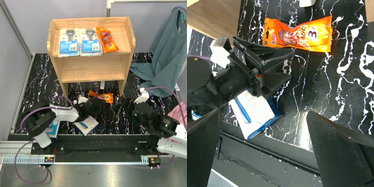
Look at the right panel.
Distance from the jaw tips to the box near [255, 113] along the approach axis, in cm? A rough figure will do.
Approximately 13cm
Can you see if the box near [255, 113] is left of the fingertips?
Yes
